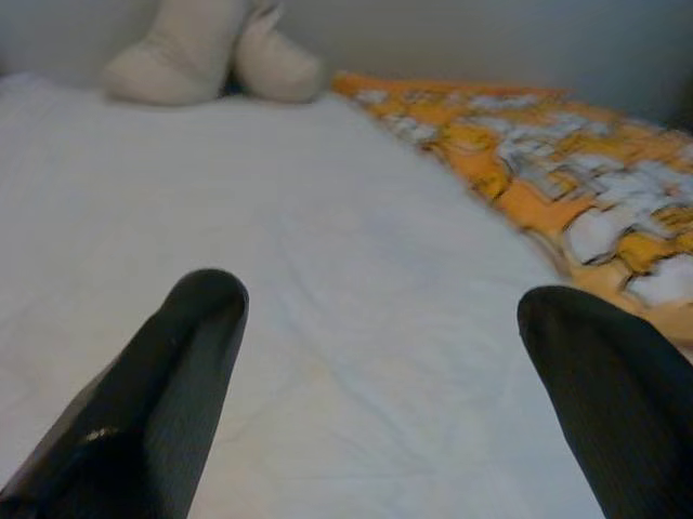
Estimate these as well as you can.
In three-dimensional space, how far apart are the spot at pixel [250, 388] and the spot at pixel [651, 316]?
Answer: about 369mm
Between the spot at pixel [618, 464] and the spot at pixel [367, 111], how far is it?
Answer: about 1022mm
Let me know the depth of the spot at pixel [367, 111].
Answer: about 1020mm
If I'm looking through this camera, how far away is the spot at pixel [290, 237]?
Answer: about 503mm
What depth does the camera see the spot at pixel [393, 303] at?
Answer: about 415mm
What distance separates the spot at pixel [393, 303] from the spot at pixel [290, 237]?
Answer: about 155mm
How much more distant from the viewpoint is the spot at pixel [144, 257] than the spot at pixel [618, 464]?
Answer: about 366mm
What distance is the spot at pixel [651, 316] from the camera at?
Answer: about 409mm
